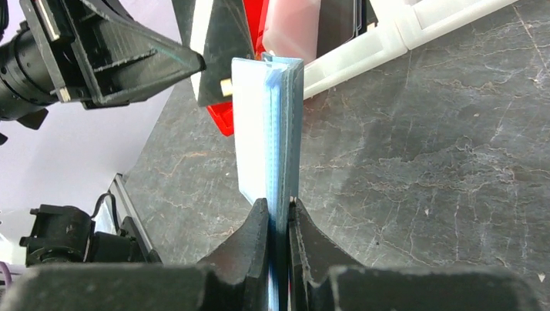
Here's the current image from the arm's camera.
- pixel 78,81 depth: 10.2 in
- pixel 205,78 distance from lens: 10.1 in
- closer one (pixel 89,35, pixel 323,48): pixel 89,35
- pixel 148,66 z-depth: 10.0 in
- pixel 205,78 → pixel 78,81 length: 3.8 in
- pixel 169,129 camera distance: 25.8 in
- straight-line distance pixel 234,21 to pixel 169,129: 17.7 in
